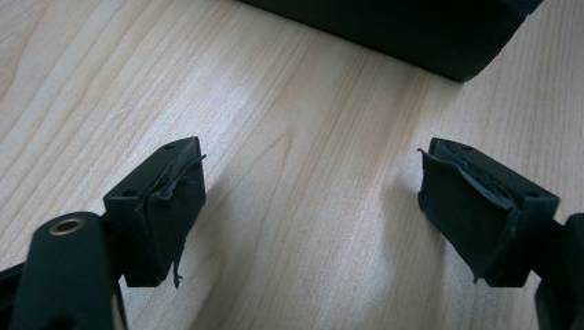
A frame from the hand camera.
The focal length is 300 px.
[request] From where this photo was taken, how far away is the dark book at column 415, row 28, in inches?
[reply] 4.3
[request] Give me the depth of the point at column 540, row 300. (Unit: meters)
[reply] 0.060
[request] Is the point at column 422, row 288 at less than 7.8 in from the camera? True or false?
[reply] True.
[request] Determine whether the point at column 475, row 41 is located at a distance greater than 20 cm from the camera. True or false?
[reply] False.
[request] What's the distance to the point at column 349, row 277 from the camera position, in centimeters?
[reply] 9.1
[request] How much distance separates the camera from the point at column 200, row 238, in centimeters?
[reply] 9.6
